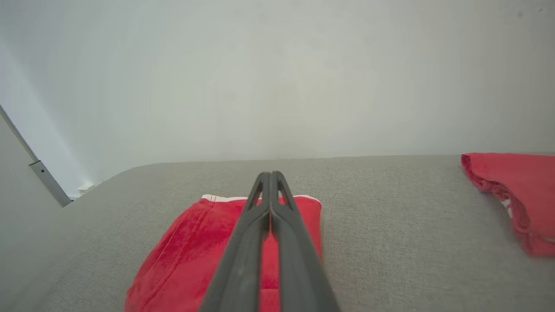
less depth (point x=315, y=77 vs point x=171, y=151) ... point x=315, y=77
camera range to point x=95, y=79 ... 707mm
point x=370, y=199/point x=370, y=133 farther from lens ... point x=370, y=133
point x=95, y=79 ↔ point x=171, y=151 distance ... 354mm
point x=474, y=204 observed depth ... 239mm
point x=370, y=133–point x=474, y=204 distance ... 309mm
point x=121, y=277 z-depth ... 256mm
